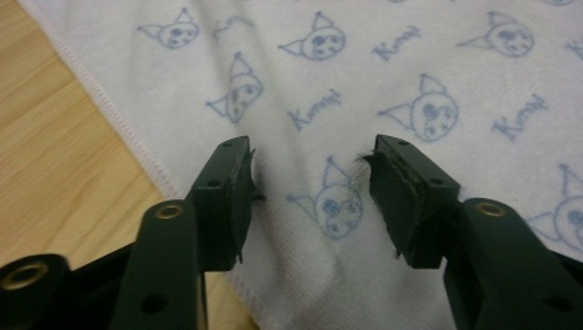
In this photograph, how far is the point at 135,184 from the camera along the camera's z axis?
11.7cm

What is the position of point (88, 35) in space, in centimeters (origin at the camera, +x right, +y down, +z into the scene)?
(-10.7, -6.9, 15.6)

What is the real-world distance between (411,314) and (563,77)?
0.132m

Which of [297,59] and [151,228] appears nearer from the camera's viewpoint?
[151,228]

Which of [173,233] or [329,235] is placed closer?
[173,233]

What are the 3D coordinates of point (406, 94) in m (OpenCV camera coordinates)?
(0.051, -0.032, 0.133)

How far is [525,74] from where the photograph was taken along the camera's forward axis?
0.138 meters

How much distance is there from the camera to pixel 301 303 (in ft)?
0.288

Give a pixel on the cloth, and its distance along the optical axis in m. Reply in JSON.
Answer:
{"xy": [413, 62], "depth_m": 0.144}

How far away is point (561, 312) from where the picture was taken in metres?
0.047

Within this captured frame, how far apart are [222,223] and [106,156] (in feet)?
0.258

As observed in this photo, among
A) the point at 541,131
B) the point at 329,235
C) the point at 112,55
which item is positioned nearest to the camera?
the point at 329,235

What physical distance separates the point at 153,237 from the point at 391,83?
0.118 m

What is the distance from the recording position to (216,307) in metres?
0.097

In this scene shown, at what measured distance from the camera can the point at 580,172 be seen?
111mm

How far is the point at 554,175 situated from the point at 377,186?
7.0 cm

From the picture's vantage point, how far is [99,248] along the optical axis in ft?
0.349

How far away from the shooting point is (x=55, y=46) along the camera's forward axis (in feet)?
0.507
